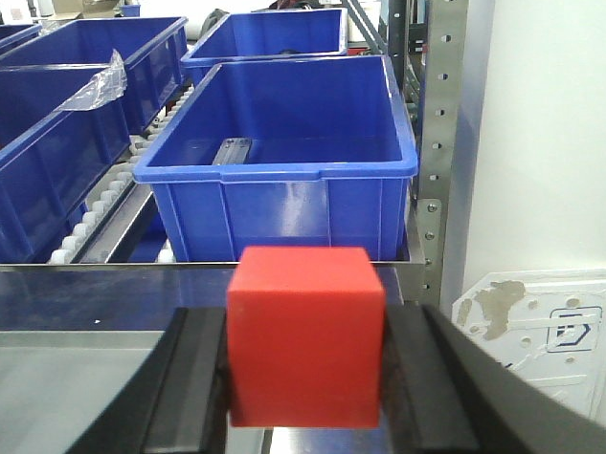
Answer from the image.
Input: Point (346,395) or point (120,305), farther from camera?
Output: point (120,305)
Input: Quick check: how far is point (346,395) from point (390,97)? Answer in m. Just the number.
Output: 0.677
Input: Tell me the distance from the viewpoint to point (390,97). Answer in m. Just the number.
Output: 0.729
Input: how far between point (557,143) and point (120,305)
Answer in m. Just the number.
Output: 0.701
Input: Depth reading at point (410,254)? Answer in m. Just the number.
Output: 0.653
